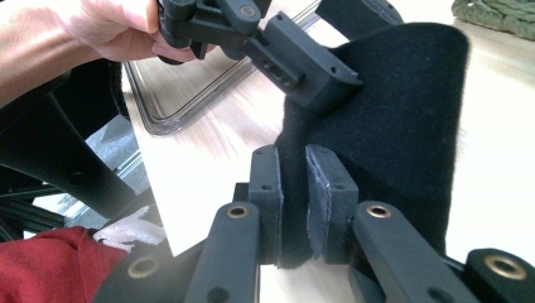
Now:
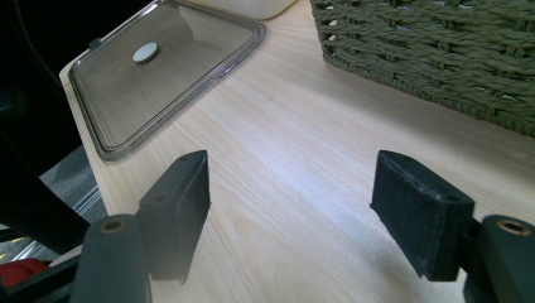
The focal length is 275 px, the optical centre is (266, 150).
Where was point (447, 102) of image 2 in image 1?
out of view
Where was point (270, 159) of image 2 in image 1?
hidden
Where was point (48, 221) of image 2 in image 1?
[95, 186]
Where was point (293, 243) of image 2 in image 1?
hidden
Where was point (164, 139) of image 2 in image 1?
[222, 113]
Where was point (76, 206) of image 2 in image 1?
[121, 166]
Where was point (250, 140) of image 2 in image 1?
hidden
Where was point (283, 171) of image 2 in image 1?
hidden
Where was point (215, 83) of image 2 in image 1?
hidden
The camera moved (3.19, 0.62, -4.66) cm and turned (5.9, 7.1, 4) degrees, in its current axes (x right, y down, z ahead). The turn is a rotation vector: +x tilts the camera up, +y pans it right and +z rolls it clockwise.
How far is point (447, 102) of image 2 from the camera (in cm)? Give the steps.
In image 1: out of view, so can't triangulate
Depth ≈ 15.1 cm
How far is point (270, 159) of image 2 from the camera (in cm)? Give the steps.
In image 1: hidden, so can't triangulate
Depth ≈ 18.0 cm
